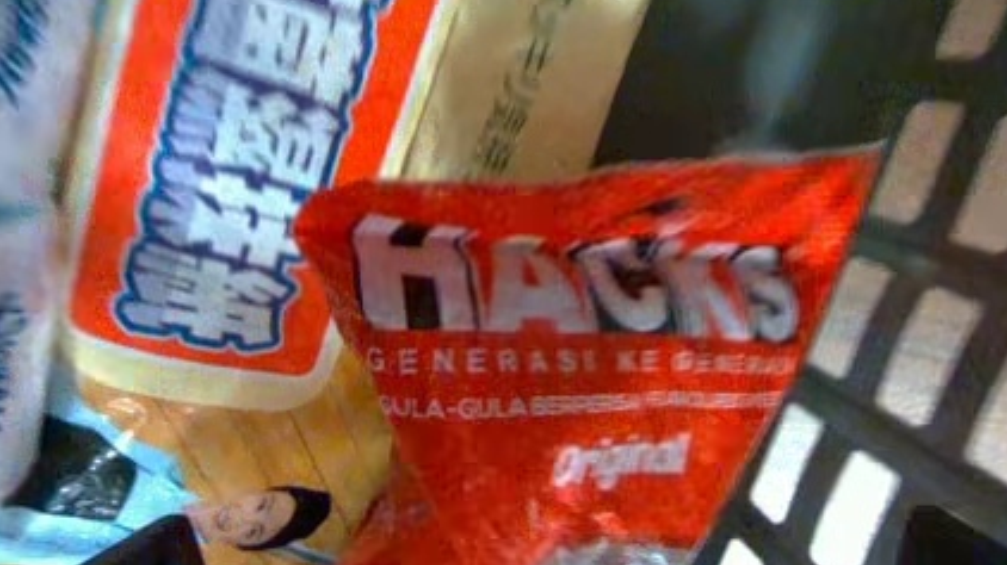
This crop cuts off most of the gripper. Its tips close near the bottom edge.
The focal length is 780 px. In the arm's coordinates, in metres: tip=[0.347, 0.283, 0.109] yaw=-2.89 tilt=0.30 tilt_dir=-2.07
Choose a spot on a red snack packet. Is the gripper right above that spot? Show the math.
Red snack packet: pixel (578, 318)
Spot straight below the gripper: (518, 466)
Offset right in the image ≈ 0.010 m
Offset up in the image ≈ 0.020 m
Image right, in the arm's axes = (cos(yaw), sin(yaw)) = (cos(-2.89), sin(-2.89)) = (-0.969, -0.249)
Image up, in the arm's axes = (-sin(yaw), cos(yaw)) = (0.249, -0.969)
Move = offset right × image right + offset up × image up = 0.010 × (-0.969, -0.249) + 0.020 × (0.249, -0.969) = (-0.005, -0.022) m
New position = tip + move = (0.347, 0.283) + (-0.005, -0.022) = (0.342, 0.261) m
Distance to move = √((-0.005)² + (-0.022)²) = 0.023 m
Lined up (within 0.02 m)? 0.023 ≥ 0.02, so no
